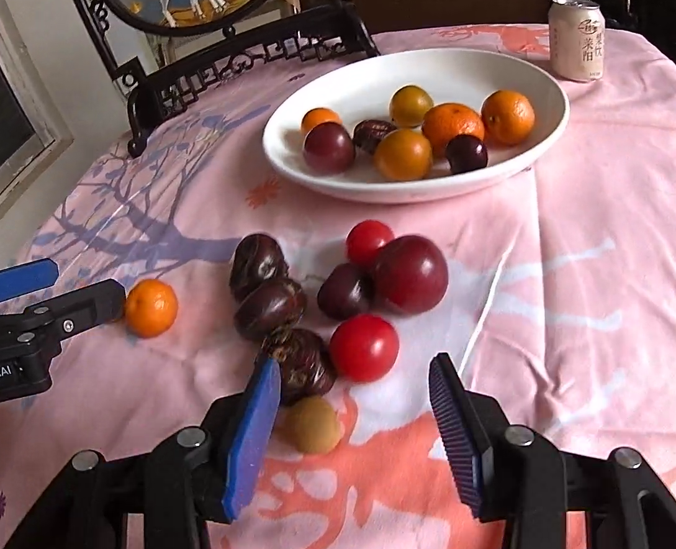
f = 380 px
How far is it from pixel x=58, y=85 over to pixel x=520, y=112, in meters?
1.493 meters or so.
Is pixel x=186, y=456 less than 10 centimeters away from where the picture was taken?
yes
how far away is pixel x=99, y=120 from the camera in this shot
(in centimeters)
Roughly 118.8 centimeters from the viewpoint.
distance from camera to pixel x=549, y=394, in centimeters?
I'd say 14.4 centimeters.
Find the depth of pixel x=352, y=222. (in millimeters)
It's roughly 252 millimeters from the lens.
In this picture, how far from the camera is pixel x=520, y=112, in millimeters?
Around 228 millimeters.
